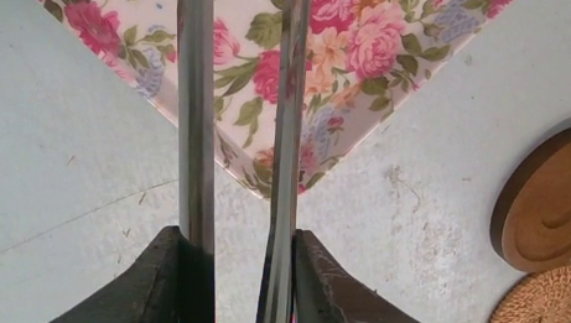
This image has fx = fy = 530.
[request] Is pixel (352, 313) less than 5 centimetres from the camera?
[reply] Nope
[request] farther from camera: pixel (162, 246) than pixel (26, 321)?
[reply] Nope
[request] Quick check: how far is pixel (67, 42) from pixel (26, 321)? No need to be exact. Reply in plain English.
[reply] Pixel (26, 321) lies at a distance from pixel (67, 42) of about 14 centimetres.
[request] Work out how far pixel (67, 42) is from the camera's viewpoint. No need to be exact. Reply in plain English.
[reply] Pixel (67, 42) is at a depth of 20 centimetres.
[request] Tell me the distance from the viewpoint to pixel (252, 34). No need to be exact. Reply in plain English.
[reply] The depth of pixel (252, 34) is 22 centimetres.
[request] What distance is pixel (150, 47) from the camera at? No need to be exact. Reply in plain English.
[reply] Pixel (150, 47) has a depth from the camera of 21 centimetres.
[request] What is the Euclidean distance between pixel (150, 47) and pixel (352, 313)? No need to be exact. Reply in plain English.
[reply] Straight-line distance, pixel (150, 47) to pixel (352, 313): 15 centimetres.
